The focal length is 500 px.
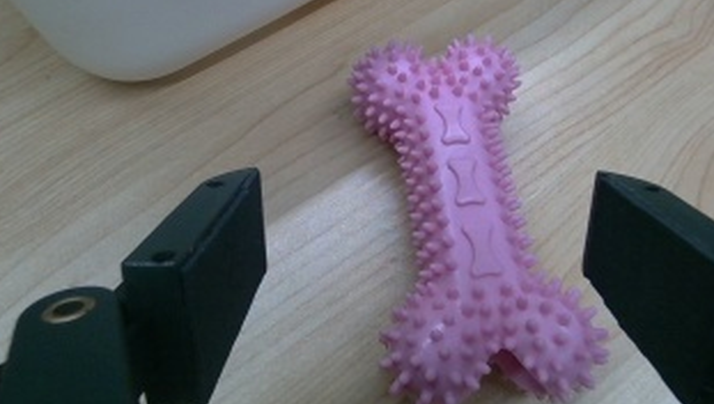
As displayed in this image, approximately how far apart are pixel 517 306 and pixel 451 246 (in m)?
0.023

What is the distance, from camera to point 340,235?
16.7 cm

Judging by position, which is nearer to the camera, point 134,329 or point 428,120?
point 134,329

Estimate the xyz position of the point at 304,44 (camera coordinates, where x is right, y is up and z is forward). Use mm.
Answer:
(-21, 65, 202)

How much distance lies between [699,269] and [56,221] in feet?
0.597

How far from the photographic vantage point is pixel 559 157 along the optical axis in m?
0.177

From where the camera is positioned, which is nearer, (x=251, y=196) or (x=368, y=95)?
(x=251, y=196)

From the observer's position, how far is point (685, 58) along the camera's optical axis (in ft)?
0.638

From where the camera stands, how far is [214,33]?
0.578 feet

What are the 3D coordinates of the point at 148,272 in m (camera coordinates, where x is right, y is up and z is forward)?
(-0.028, -0.009, 0.069)

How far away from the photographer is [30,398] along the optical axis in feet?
0.178

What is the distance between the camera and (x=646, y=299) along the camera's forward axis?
0.270ft

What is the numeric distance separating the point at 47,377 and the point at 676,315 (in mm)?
85

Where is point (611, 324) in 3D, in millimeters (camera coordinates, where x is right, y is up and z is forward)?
(78, -37, 150)

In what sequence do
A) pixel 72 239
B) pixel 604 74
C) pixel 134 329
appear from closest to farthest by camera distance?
pixel 134 329
pixel 72 239
pixel 604 74

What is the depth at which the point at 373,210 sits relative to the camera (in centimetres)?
17.1

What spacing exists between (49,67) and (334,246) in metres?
0.138

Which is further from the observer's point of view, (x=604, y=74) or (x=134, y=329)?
(x=604, y=74)

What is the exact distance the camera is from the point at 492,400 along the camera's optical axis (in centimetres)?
14.4

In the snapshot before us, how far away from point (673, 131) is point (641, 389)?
9.5 cm

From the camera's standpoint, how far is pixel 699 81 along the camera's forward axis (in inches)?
7.44

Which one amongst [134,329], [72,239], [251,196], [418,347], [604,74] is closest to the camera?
[134,329]

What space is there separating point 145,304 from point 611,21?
0.213 m
